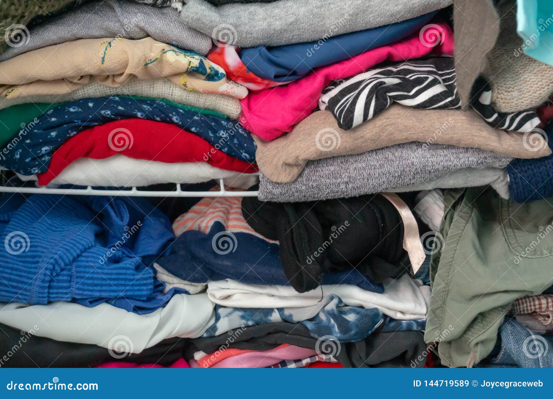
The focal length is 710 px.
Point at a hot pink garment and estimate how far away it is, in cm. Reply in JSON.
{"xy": [309, 87], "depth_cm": 78.9}
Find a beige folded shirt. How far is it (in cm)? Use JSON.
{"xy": [385, 135], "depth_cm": 76.0}
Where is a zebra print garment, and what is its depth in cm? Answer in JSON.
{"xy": [414, 95], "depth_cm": 74.8}
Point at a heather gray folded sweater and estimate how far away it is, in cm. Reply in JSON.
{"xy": [380, 171], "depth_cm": 78.1}
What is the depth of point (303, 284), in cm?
82.6
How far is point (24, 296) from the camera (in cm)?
82.7
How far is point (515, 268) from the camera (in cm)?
82.7
